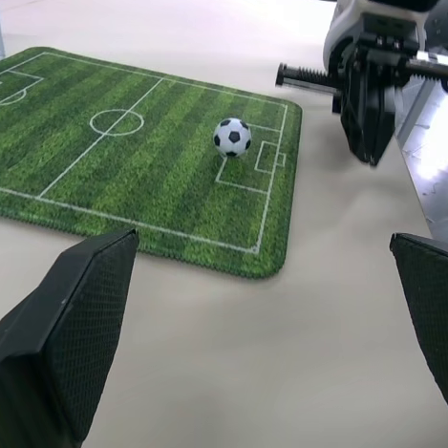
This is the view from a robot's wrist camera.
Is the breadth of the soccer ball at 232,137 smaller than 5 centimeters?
yes
